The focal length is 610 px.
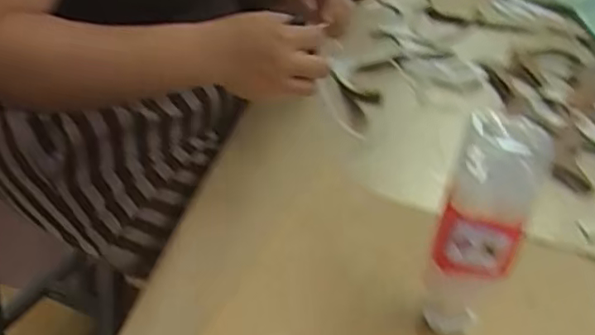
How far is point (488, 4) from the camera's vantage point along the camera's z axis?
1.27 meters

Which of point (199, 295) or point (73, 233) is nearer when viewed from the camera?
point (199, 295)

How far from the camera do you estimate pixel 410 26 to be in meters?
1.09

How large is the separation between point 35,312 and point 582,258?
1.04 meters

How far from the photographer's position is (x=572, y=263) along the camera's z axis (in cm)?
55.0

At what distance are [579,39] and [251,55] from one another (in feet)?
2.62

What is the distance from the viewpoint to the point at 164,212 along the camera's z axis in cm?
73.6

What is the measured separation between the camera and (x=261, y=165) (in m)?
0.62

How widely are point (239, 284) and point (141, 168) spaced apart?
32.3 centimetres

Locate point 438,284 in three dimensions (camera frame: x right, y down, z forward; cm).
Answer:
(11.1, 9.2, 48.8)

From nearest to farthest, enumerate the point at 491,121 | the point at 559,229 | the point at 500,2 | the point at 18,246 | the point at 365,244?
the point at 491,121 → the point at 365,244 → the point at 559,229 → the point at 500,2 → the point at 18,246

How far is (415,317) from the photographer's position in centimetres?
47.5

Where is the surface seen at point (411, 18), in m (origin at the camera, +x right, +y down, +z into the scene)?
(0.207, -0.270, 1.113)

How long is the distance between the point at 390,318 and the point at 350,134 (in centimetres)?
25.7

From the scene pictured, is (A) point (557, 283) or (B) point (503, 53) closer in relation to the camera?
(A) point (557, 283)

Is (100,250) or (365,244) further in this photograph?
(100,250)

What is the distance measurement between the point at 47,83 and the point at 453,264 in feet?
1.47

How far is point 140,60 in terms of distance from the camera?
1.944ft

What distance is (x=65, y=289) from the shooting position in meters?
1.23

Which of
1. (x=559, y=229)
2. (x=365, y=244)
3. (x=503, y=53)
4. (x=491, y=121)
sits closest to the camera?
(x=491, y=121)

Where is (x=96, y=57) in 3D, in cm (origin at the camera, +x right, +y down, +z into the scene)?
(-19.6, -10.7, 59.6)

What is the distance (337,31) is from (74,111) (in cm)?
35.3

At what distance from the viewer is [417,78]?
35.11 inches
